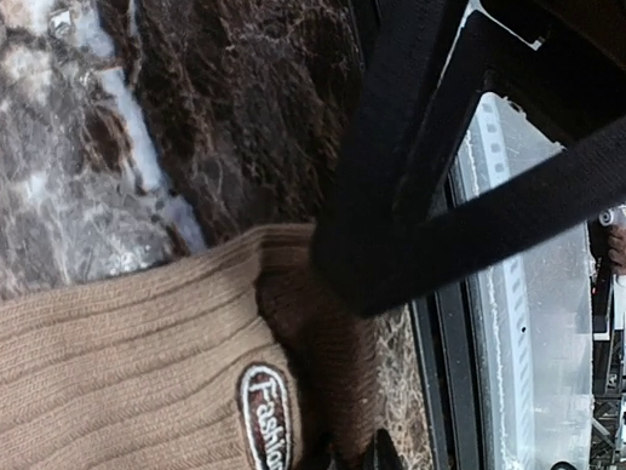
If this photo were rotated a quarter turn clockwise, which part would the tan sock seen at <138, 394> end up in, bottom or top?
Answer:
top
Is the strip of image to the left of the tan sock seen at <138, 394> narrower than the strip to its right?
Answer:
yes
